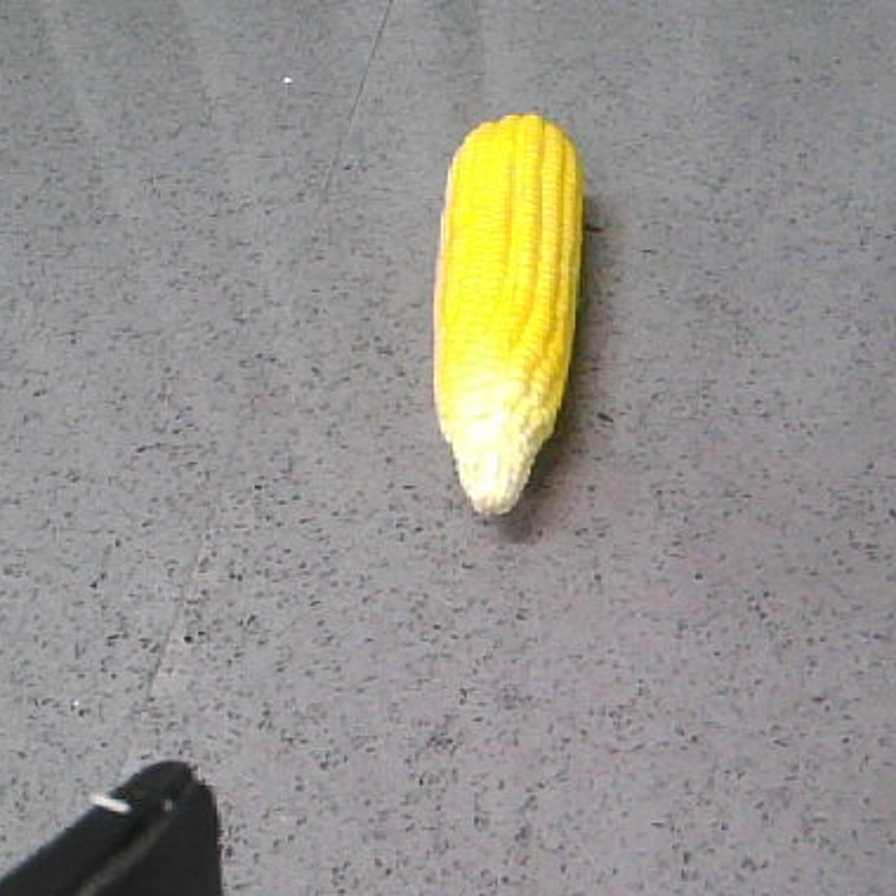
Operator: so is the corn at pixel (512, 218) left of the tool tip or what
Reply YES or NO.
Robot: YES.
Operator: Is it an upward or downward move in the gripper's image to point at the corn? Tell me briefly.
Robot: Up, toward the corn.
